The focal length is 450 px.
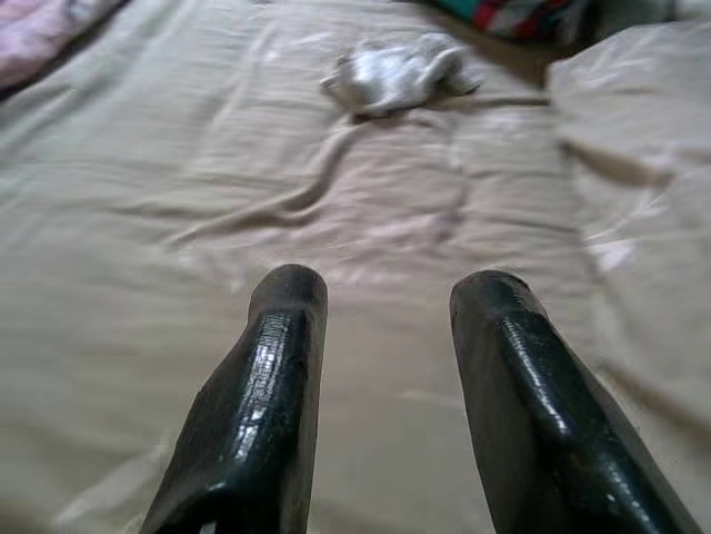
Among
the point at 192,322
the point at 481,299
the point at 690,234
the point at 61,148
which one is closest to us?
the point at 481,299

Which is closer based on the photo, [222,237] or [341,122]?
[222,237]

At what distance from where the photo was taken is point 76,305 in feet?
1.124

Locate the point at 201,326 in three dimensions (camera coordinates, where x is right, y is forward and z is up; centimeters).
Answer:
(-12.0, 33.4, -4.4)

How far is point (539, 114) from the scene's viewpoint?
0.523 metres

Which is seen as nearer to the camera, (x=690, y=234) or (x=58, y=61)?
(x=690, y=234)

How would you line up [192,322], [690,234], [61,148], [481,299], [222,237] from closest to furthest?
[481,299], [690,234], [192,322], [222,237], [61,148]

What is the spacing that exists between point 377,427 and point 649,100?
0.336 meters

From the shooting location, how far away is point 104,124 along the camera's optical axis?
1.626 ft

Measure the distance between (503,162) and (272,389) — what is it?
18.20 inches

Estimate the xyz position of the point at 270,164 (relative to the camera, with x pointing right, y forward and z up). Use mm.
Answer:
(-95, 463, 108)

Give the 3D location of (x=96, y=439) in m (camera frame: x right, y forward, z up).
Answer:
(-0.168, 0.280, -0.109)

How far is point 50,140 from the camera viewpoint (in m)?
0.472

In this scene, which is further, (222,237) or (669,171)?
(222,237)

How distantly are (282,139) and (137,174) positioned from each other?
0.154m

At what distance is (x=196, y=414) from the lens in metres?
0.061

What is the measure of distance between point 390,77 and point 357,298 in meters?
0.325

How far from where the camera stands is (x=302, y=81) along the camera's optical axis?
0.565 metres

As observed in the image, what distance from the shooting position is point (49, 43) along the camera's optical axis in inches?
21.69

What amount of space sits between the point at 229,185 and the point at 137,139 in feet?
0.442

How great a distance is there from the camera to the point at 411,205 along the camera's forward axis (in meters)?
0.429

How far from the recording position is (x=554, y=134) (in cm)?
49.8

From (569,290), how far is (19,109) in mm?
604
